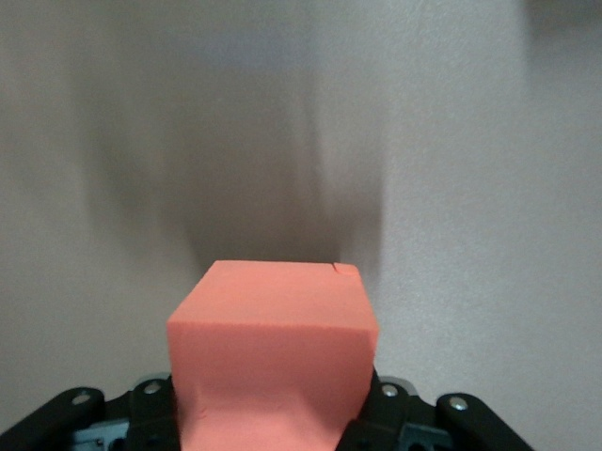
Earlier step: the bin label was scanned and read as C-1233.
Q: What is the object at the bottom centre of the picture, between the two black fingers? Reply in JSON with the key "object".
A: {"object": "block"}
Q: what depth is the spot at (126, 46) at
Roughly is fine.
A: Roughly 17 centimetres.
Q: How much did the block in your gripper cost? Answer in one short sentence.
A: I can't tell the block's price from the photo.
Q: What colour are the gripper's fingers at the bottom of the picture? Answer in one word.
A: Black
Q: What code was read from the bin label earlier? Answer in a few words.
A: C-1233
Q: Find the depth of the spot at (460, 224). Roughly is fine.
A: Roughly 17 centimetres.
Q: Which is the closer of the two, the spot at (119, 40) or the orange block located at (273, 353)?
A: The orange block located at (273, 353).
